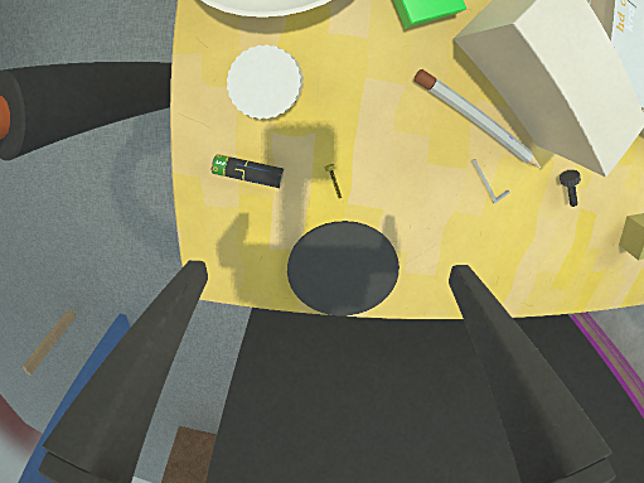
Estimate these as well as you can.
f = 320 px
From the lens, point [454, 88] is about 189 millimetres away.
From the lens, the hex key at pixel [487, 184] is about 218 millimetres away.
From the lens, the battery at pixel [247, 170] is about 208 millimetres away.
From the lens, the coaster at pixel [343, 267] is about 255 millimetres away.
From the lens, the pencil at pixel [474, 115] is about 188 millimetres away.
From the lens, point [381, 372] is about 561 millimetres away.
